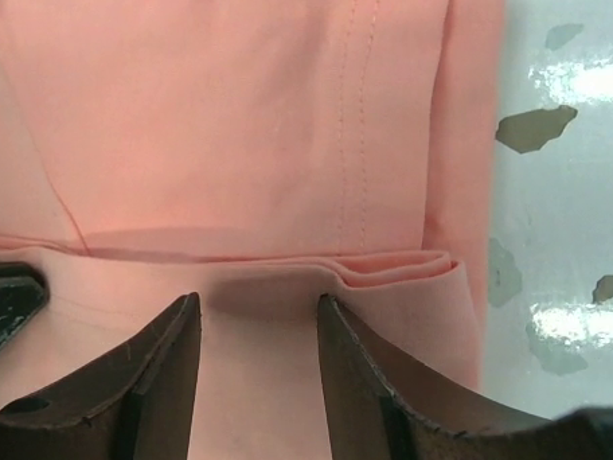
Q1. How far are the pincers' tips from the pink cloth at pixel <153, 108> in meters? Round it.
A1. 0.07m

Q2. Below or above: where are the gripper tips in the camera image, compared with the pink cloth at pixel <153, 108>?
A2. below

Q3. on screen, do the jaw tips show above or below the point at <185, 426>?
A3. above

